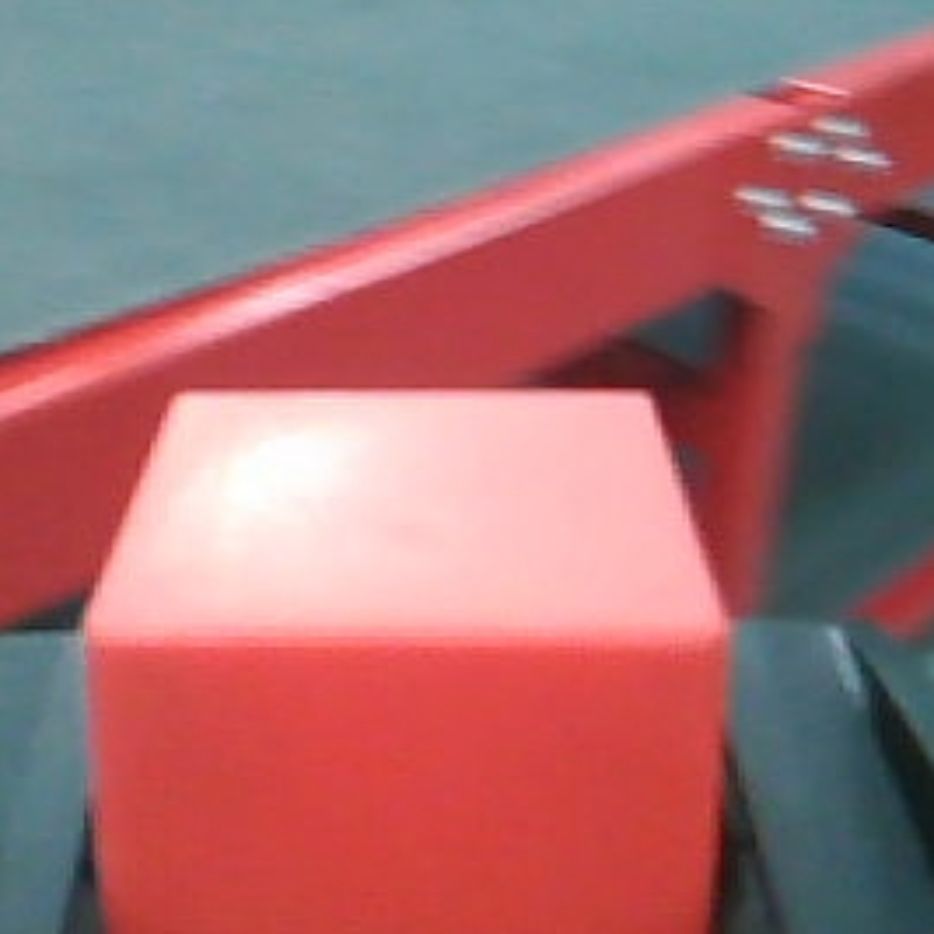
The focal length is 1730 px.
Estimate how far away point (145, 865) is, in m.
0.095
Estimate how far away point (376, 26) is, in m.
1.093
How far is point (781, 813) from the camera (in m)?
0.109
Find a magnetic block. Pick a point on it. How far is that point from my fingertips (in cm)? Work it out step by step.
Where the fingertips would meet: at (394, 701), depth: about 12.0 cm
Magnetic block: at (407, 771), depth: about 9.4 cm
Forward = object depth - fingertip depth = 9.4 - 12.0 = -2.6 cm
Right of the fingertips: about 0.1 cm
Down from the fingertips: about -0.3 cm
Straight-line distance = sqrt(forward^2 + right^2 + down^2) = sqrt((-2.6)^2 + 0.1^2 + (-0.3)^2) = 2.6 cm
